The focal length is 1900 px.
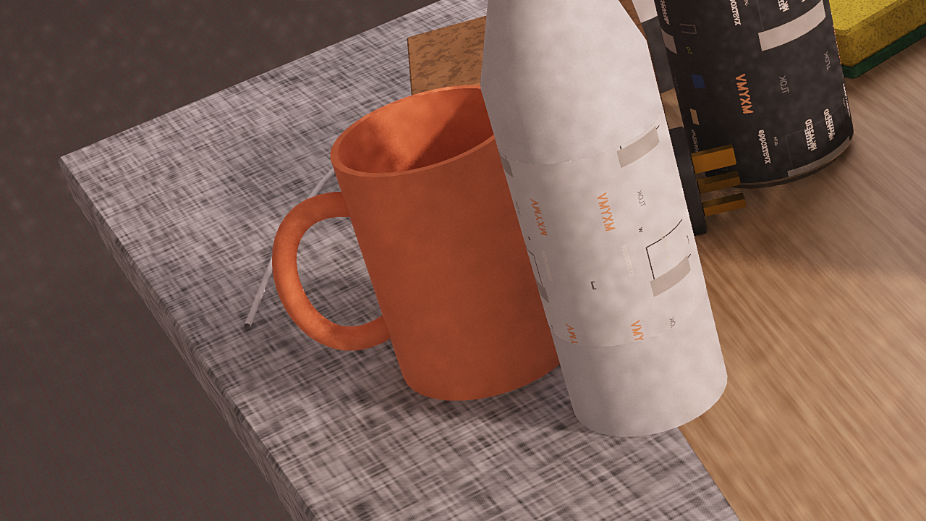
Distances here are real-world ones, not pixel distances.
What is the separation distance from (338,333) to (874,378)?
0.21 meters

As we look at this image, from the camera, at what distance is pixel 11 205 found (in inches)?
139.39

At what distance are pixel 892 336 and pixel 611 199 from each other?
13.4cm

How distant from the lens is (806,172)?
83.7 cm

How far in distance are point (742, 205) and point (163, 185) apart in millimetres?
357

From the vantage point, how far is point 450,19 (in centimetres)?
113.9

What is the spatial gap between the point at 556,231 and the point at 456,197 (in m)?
0.06

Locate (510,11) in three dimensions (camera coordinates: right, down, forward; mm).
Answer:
(16, -83, 638)

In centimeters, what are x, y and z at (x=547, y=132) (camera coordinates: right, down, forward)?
(2.9, -4.3, 64.4)

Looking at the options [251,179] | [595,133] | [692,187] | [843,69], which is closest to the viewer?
[595,133]

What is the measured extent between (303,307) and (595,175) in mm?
160

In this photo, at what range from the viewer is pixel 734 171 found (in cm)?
83.8

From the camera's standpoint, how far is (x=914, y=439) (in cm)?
65.4

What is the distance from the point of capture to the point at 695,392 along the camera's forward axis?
2.287 ft

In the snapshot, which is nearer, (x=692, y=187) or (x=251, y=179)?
(x=692, y=187)

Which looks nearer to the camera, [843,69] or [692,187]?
[692,187]

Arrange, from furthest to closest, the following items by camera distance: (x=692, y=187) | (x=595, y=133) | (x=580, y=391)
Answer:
(x=692, y=187) → (x=580, y=391) → (x=595, y=133)

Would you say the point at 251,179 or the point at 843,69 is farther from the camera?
the point at 251,179

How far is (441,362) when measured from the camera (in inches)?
29.51

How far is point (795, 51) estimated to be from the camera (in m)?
0.81

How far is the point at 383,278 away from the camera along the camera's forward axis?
74.3 centimetres

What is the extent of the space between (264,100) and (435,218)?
1.345ft

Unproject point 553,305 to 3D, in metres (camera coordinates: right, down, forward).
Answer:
(0.033, 0.016, 0.689)
